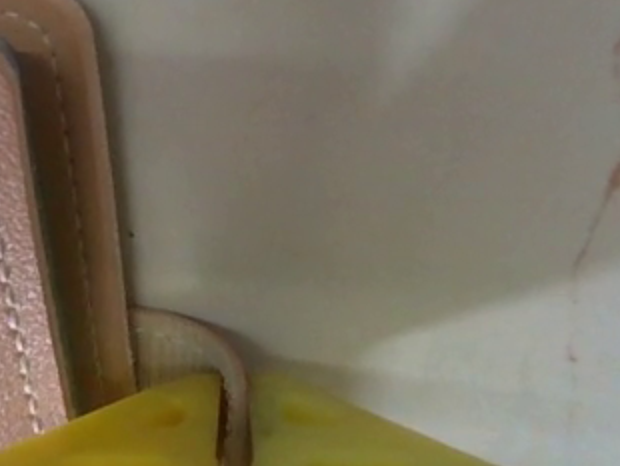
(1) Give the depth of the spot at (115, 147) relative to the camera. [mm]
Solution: That's 82 mm.
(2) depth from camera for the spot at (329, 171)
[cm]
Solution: Estimated at 8.2 cm.
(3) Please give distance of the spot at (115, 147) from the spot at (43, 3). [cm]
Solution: Somewhere around 1.8 cm.
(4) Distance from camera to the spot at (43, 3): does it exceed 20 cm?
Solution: no
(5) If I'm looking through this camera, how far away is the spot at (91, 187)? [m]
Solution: The depth is 0.079 m.
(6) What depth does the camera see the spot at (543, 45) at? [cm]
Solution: Looks like 7.2 cm.
